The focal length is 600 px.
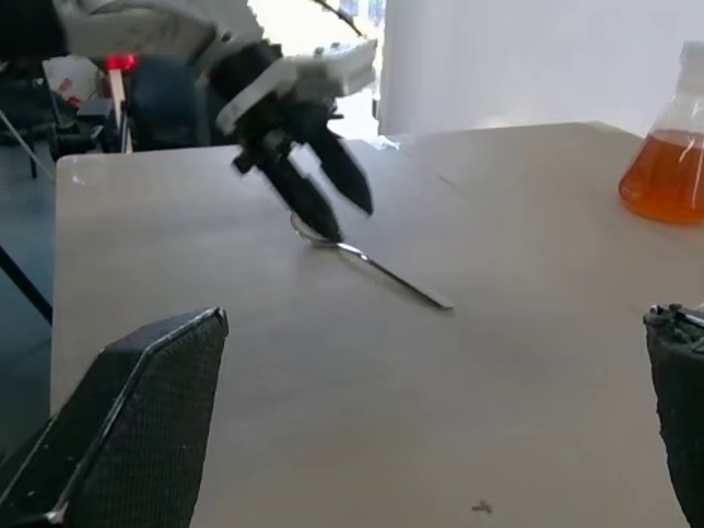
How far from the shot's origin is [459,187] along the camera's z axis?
0.641 m

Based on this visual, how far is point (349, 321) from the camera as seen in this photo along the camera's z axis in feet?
1.295

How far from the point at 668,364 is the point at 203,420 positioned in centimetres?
7.2

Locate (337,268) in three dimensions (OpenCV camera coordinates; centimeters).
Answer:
(-1.0, 0.3, 45.7)

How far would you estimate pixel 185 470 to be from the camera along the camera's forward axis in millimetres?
81

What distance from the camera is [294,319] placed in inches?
15.53

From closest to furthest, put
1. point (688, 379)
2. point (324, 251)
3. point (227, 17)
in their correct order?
point (688, 379) < point (227, 17) < point (324, 251)

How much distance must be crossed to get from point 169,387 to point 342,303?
1.103ft

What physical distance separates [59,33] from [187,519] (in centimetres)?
33.8

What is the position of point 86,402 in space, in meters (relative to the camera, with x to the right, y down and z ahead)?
(-0.030, 0.016, 0.068)

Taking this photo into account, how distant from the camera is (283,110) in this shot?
0.395 m

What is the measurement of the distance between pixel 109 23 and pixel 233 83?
0.261ft

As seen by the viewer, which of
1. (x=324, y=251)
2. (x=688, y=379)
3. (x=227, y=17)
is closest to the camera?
(x=688, y=379)

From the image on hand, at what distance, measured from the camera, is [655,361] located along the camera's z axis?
0.306 ft

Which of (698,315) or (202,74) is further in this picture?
(202,74)

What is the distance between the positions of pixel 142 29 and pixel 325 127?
0.128 m

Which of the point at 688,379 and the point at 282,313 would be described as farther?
the point at 282,313

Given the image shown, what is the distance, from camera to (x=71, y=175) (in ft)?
2.045

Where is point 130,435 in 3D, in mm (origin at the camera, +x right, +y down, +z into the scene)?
(-25, 19, 66)

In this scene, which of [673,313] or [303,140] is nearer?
[673,313]

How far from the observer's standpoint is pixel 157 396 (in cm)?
7.4

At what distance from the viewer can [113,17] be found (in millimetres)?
343
